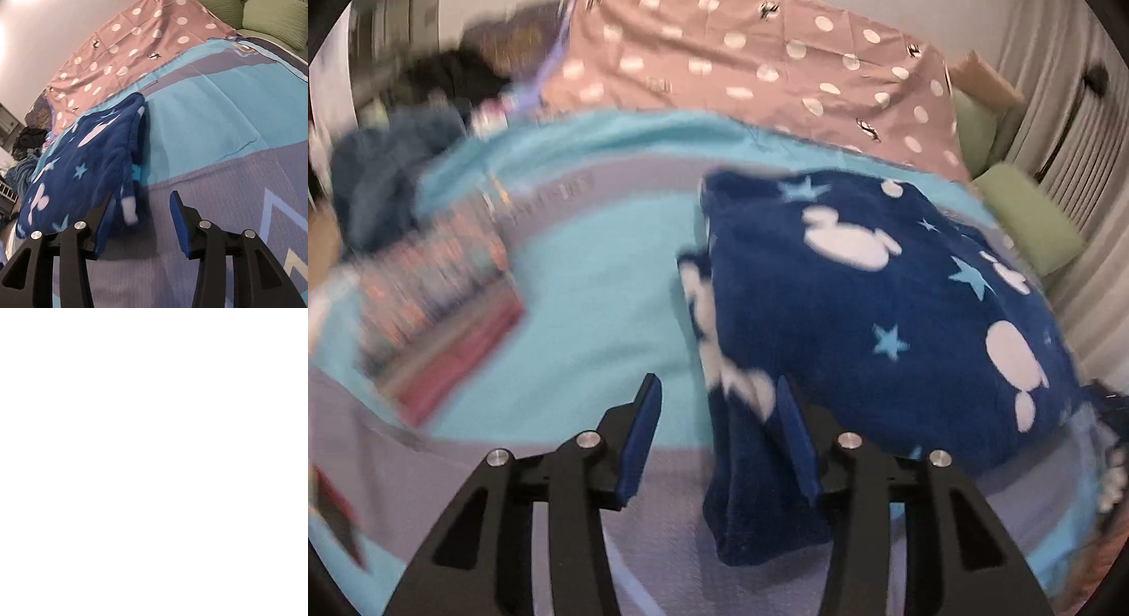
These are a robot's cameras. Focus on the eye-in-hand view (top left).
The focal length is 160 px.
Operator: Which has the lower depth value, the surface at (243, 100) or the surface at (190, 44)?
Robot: the surface at (243, 100)
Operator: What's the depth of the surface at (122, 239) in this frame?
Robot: 162 mm
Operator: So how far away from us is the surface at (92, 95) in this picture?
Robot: 854 mm
